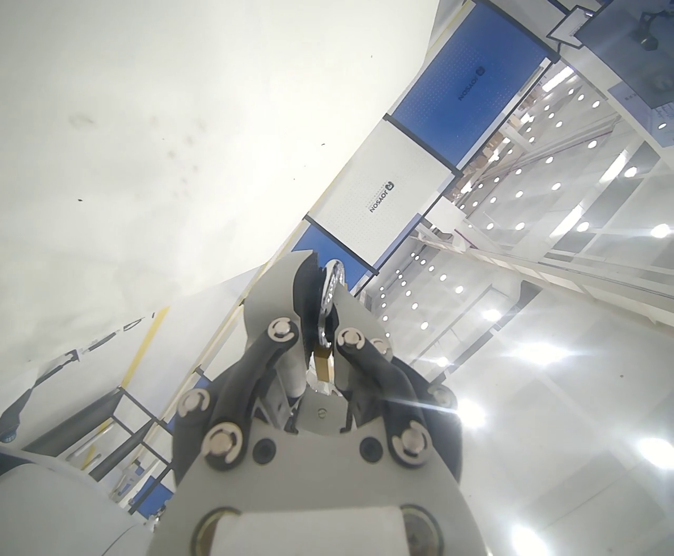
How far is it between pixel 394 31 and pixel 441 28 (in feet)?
10.885

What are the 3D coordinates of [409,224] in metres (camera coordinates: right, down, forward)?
(0.990, -0.646, 2.998)

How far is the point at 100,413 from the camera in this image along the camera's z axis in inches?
75.64

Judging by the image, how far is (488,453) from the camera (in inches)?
170.04

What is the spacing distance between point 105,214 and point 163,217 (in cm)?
5.4

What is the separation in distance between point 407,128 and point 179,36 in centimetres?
324.7

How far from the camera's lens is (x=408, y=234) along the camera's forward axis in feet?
9.994

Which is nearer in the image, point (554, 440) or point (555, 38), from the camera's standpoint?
point (555, 38)

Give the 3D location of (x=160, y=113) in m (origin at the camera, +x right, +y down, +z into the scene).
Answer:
(-0.103, -0.101, 0.148)

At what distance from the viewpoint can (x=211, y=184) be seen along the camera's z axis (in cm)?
24.2

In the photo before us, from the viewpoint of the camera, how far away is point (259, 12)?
0.493 feet

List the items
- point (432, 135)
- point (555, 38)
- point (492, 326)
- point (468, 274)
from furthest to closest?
1. point (468, 274)
2. point (492, 326)
3. point (432, 135)
4. point (555, 38)

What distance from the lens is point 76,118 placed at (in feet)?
0.364

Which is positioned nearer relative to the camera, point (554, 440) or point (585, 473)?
point (585, 473)

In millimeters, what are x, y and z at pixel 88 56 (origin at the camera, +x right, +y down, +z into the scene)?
(-105, -98, 97)

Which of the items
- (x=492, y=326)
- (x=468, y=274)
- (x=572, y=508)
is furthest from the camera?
(x=468, y=274)

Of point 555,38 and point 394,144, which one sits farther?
point 394,144

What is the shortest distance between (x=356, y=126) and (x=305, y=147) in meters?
0.178

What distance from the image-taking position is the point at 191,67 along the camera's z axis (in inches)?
5.61

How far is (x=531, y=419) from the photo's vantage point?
157.27 inches

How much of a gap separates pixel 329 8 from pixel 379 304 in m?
8.711

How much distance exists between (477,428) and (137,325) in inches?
225.85

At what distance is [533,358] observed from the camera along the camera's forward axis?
14.300 ft
